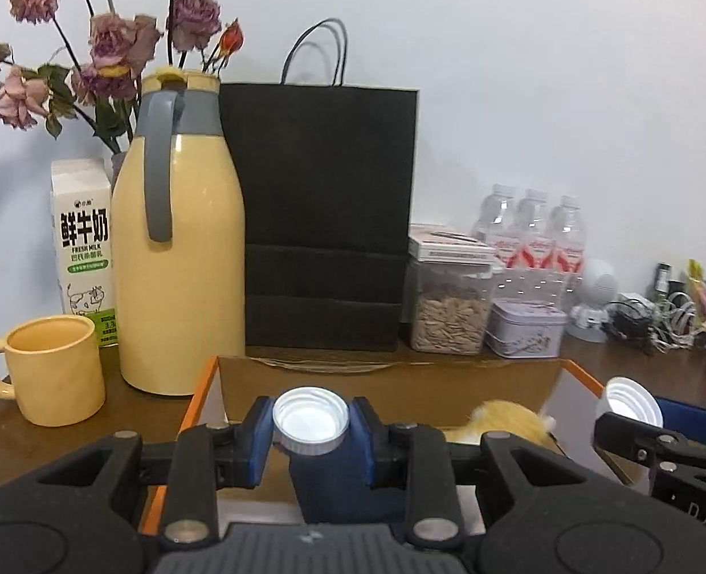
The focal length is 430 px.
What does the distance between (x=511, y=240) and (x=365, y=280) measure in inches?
9.71

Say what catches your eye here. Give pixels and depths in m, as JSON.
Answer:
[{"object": "small white cap", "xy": [311, 420], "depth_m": 0.129}, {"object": "open box", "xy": [207, 383], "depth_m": 0.281}]

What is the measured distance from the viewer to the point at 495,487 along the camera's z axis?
0.262 ft

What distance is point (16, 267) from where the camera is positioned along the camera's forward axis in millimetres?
569

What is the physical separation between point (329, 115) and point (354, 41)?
0.557ft

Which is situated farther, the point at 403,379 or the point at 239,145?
the point at 239,145

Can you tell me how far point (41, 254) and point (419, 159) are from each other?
2.062 feet

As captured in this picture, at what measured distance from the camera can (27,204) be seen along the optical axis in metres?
0.545

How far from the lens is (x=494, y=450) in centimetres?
8.9

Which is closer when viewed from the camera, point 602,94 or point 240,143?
point 240,143

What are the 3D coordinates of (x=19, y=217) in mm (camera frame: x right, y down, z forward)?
(-558, -125, 548)

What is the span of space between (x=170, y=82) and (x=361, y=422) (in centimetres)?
34.5

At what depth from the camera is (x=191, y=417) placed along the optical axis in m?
0.237

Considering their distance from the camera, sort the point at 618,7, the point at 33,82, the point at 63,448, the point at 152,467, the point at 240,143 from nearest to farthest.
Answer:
the point at 152,467, the point at 63,448, the point at 33,82, the point at 240,143, the point at 618,7

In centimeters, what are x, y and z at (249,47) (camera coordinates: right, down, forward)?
(-13.9, -34.5, 52.7)

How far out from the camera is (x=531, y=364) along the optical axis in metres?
0.366

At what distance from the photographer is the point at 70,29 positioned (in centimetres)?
47.3

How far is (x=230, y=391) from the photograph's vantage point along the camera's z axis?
1.094ft
